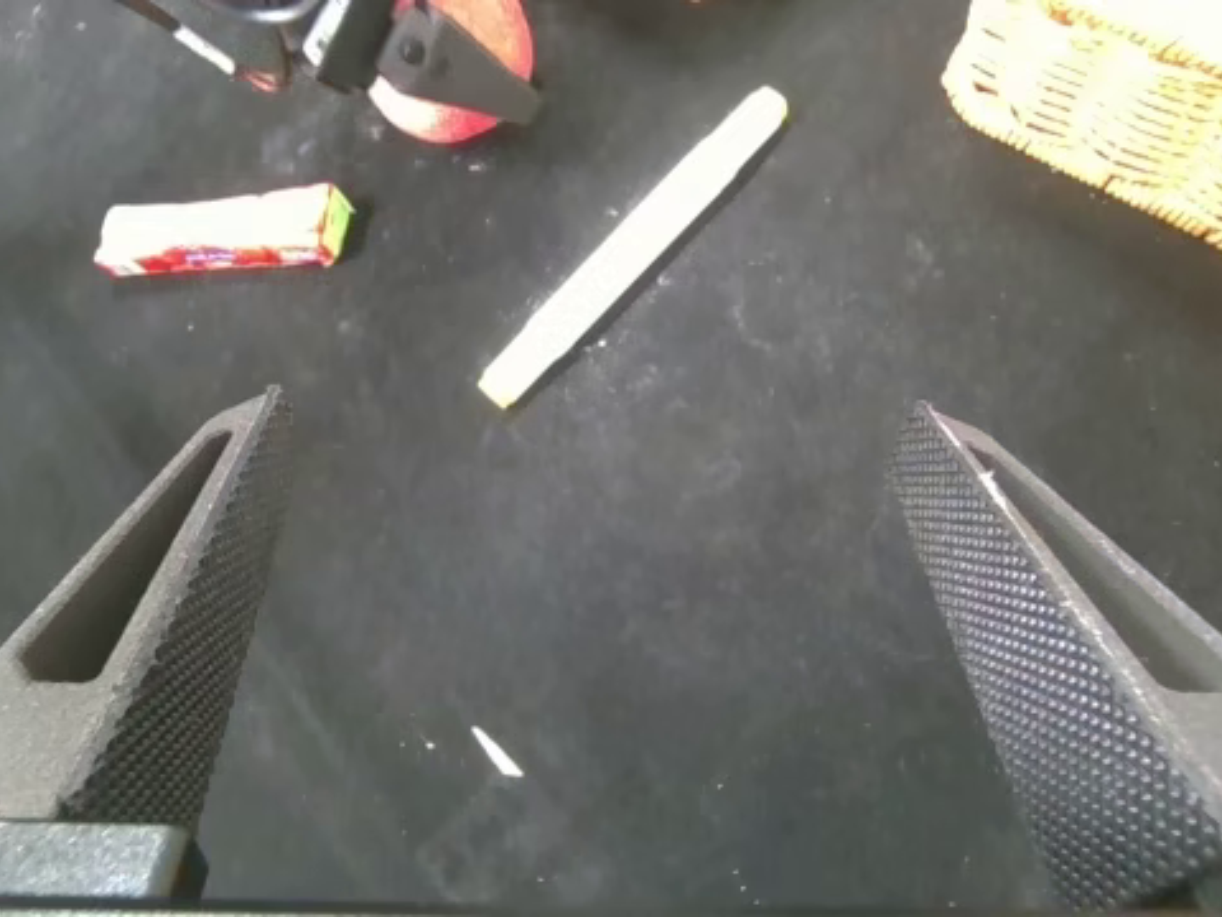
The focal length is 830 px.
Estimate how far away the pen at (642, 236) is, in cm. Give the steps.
True span ≈ 15.6 cm
Endpoints: (489, 397), (780, 94)
Span in pixels = √((780 − 489)² + (397 − 94)²) = 420 px
Distance from the camera = focal length × true span ÷ span in pixels = 830 × 15.6 ÷ 420 = 30.8 cm
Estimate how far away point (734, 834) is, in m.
0.251
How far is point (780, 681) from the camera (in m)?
0.258
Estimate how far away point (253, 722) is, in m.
0.313
